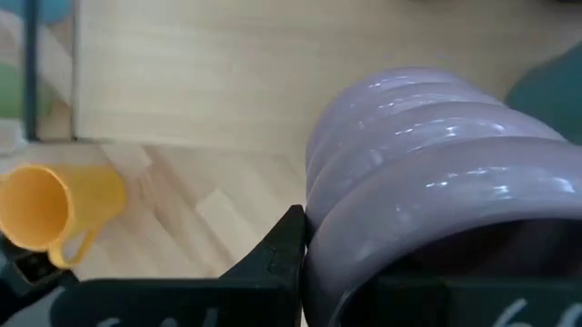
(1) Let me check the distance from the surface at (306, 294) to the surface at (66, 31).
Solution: about 47.1 centimeters
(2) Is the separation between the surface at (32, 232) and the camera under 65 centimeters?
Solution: yes
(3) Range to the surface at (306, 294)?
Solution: about 7.6 centimeters
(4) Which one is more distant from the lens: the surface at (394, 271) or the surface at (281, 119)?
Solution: the surface at (281, 119)
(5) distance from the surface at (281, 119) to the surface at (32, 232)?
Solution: about 30.7 centimeters
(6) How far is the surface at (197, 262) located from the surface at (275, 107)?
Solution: about 25.9 centimeters
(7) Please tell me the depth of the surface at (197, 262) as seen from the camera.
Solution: about 38.3 centimeters
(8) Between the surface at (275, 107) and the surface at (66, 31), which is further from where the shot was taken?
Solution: the surface at (66, 31)
